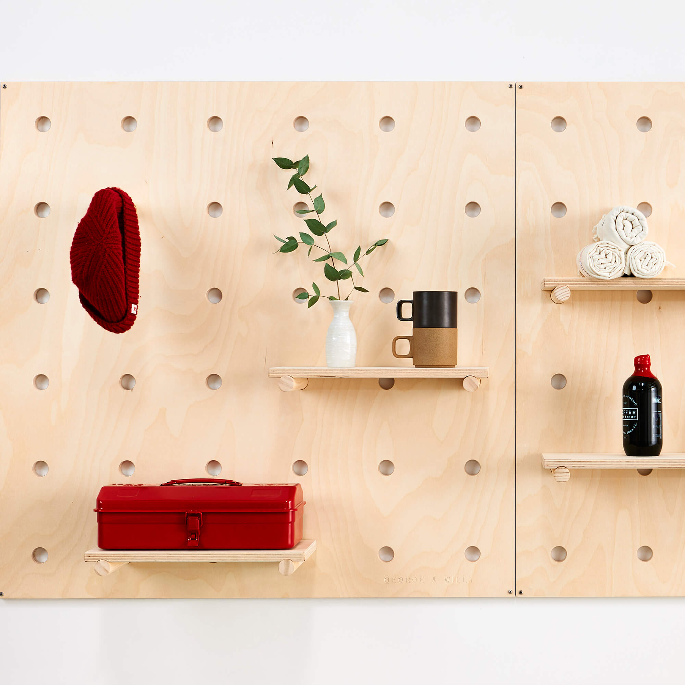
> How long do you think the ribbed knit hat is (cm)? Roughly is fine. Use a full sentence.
At full length, the ribbed knit hat measures close to 25 cm.
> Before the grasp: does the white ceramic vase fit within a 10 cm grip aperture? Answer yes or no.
yes
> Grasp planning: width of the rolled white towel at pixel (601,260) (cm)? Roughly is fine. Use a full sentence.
A gripper closing on the rolled white towel at pixel (601,260) needs an opening of about 8 cm.
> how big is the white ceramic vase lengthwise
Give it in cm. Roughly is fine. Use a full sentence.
End to end, the white ceramic vase spans about 12 cm.
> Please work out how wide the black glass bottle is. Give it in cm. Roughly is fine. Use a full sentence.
The width of the black glass bottle is 6 cm.
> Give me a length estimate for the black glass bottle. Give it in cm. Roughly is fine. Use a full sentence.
The overall length of the black glass bottle works out to 18 cm.
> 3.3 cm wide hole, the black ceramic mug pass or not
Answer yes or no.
no
